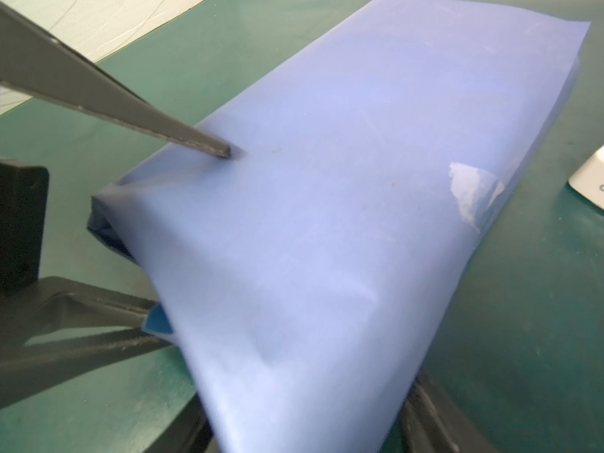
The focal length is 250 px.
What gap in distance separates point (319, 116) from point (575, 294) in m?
0.15

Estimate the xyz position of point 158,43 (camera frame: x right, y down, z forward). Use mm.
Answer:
(-254, -305, 458)

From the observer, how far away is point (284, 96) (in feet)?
0.46

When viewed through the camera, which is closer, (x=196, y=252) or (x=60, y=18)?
(x=196, y=252)

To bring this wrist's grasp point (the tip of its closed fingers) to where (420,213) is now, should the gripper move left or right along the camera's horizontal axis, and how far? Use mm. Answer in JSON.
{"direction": "right", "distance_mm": 37}

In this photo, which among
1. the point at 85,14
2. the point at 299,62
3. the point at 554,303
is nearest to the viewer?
the point at 554,303

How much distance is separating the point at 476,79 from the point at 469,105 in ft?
0.07

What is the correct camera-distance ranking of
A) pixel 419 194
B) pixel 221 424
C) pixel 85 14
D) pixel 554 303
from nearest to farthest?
pixel 221 424 < pixel 419 194 < pixel 554 303 < pixel 85 14

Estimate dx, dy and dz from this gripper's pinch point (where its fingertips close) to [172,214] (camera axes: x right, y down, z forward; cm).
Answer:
(-5.7, -5.2, 1.0)

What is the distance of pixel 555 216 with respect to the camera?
142 millimetres

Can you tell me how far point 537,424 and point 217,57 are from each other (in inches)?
18.27

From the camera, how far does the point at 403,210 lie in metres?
0.09

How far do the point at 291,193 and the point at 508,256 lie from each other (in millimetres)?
128

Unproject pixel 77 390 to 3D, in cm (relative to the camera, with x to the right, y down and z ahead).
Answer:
(-12.4, 8.5, 15.2)

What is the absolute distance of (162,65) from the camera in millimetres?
397

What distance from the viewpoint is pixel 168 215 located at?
10.6 cm

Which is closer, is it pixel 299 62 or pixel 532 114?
pixel 532 114

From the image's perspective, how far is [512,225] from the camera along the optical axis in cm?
14.5

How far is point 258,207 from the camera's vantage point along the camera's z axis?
99mm

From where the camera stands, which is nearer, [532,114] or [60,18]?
[532,114]

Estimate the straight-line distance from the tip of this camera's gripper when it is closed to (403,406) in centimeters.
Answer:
3.2

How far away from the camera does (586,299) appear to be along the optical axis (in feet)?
0.39

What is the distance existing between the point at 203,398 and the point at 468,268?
138mm

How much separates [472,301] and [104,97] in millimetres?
174

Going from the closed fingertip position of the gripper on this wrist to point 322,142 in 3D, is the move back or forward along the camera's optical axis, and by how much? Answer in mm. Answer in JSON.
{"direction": "forward", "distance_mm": 18}

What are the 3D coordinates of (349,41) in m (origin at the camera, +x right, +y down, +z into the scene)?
(0.031, -0.111, 0.158)

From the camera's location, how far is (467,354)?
0.385ft
